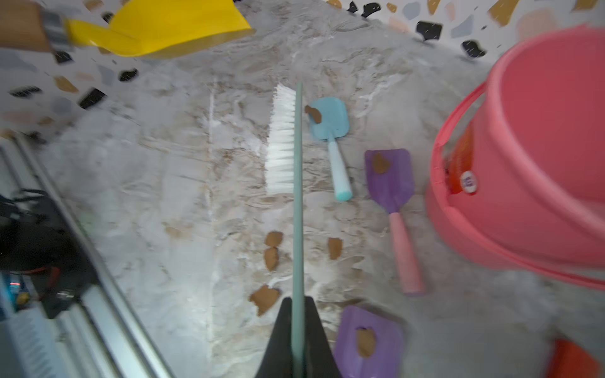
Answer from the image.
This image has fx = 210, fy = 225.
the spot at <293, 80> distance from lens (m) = 0.453
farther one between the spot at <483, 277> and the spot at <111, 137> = spot at <111, 137>
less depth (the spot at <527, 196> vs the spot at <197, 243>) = spot at <527, 196>
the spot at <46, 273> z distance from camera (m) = 0.310
